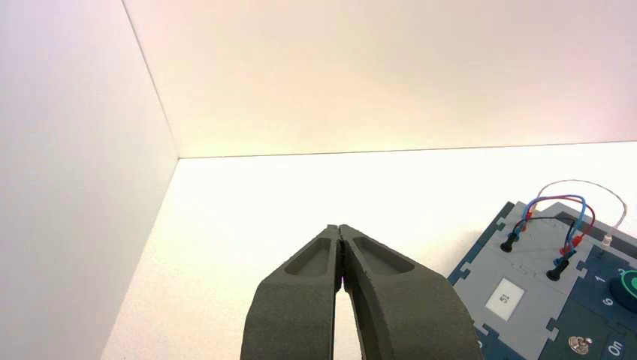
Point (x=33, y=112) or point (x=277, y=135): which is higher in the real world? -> Point (x=33, y=112).
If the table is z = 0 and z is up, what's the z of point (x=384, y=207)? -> 0.0 inches.
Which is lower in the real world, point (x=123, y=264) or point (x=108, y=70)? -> Point (x=123, y=264).
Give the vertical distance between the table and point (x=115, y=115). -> 7.5 inches.
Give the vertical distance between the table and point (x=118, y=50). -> 9.9 inches.
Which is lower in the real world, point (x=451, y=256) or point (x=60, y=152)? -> Point (x=451, y=256).
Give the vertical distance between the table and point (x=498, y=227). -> 3.3 inches.
